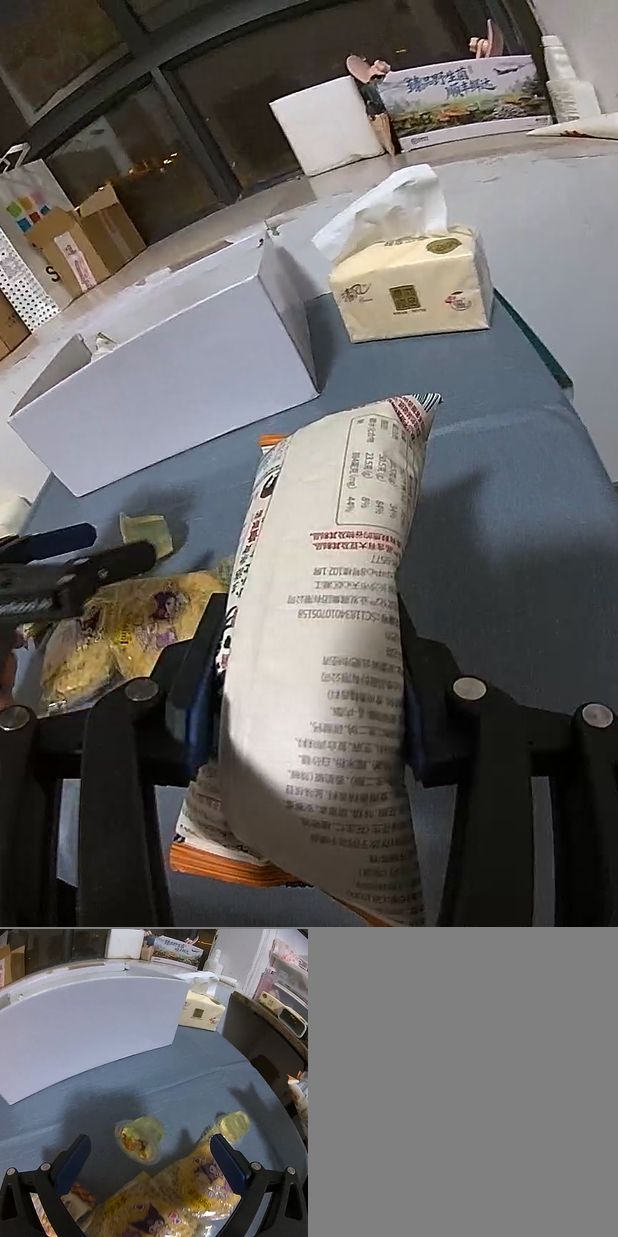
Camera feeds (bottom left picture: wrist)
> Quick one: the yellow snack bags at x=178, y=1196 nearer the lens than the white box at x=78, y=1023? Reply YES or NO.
YES
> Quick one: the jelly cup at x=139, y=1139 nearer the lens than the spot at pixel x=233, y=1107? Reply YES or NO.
YES
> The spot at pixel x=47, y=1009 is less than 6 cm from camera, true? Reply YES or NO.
NO
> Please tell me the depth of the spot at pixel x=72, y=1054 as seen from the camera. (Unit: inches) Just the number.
5.9
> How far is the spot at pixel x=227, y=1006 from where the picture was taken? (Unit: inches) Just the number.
21.0
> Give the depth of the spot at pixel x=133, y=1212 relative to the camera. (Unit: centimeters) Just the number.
7.9
